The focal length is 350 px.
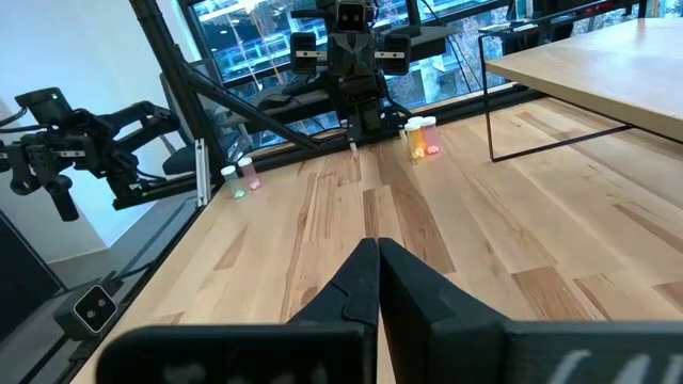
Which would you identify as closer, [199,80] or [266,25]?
[199,80]

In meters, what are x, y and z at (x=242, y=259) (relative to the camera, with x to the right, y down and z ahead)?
(-0.141, 0.091, 0.463)

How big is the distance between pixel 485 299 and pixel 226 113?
2.175 ft

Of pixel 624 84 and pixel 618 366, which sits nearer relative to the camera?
pixel 618 366

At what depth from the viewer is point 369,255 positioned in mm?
90

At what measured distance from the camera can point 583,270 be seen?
0.973 ft

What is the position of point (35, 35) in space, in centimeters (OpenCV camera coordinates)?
(-209.9, -104.8, 230.7)

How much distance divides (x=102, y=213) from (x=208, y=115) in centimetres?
266.2

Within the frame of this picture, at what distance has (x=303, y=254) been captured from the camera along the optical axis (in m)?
0.437

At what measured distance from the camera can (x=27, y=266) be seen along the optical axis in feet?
7.280

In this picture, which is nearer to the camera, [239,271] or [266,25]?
[239,271]

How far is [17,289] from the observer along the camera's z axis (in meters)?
2.134

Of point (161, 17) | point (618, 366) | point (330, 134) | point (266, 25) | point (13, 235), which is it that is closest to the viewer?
point (618, 366)

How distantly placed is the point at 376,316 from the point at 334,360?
0.088 ft

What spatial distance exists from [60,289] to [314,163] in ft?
8.617

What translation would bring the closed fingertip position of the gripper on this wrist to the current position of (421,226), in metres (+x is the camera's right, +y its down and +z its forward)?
(0.077, 0.024, 0.311)

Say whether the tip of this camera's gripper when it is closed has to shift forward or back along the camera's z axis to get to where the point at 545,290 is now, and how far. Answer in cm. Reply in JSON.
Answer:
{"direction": "forward", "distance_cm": 18.0}

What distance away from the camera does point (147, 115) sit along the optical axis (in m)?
0.781

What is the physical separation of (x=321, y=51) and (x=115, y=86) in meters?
3.022

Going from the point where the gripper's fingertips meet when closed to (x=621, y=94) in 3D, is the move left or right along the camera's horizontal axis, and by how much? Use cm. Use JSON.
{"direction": "right", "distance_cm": 17.8}

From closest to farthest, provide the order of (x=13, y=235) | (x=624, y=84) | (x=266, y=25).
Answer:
(x=624, y=84)
(x=13, y=235)
(x=266, y=25)

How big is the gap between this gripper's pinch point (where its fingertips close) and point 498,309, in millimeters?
224

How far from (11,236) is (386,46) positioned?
2.779 meters

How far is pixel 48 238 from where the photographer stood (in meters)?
2.675

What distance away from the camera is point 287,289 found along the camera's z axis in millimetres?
383

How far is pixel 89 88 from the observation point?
2.613 m

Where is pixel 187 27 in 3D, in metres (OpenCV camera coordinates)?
(-1.588, -1.624, 3.386)
